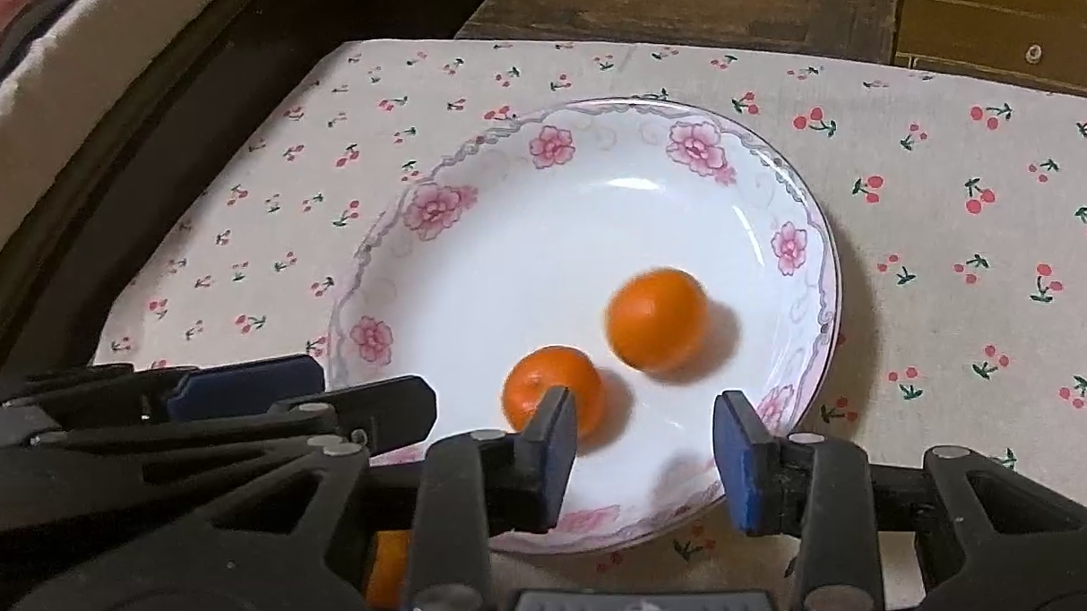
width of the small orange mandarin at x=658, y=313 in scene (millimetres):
33
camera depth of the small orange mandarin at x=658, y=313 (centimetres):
21.4
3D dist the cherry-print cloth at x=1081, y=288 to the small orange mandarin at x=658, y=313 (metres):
0.161
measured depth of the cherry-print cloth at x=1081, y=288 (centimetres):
21.3
